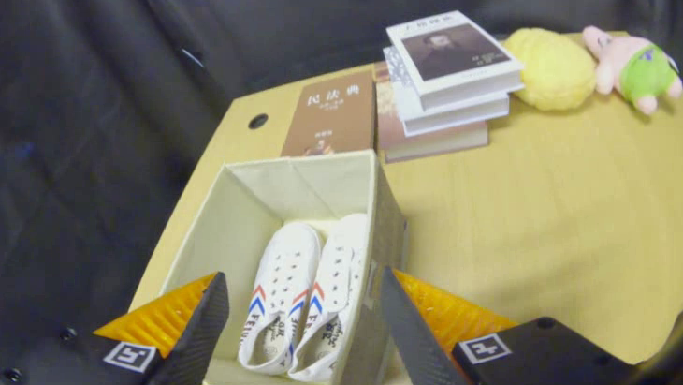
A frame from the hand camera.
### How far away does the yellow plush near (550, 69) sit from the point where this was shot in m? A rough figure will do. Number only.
0.35

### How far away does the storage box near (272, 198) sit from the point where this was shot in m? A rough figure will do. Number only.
0.40

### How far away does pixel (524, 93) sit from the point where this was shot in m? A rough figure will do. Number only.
0.40

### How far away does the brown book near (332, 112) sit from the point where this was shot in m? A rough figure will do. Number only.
0.56

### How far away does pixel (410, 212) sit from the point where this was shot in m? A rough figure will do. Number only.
0.42

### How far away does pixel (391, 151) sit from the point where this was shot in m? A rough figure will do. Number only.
0.47

